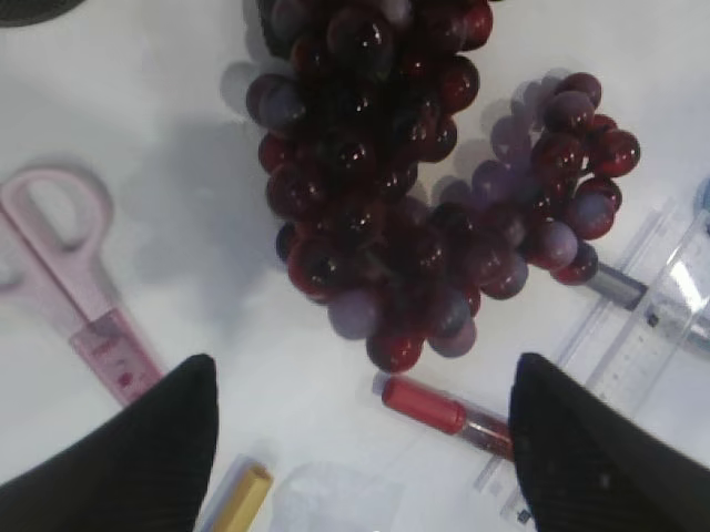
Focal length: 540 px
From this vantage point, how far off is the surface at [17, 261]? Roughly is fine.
18 cm, roughly.
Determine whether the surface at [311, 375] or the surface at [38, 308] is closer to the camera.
It's the surface at [38, 308].
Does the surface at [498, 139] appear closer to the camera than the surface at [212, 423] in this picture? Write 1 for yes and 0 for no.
0
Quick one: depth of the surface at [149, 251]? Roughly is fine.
Somewhere near 19 cm.
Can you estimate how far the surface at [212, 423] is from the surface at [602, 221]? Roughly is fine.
16 cm or so.
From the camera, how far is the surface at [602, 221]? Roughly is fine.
Maybe 21 cm.
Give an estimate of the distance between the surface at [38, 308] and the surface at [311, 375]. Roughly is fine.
My estimate is 10 cm.
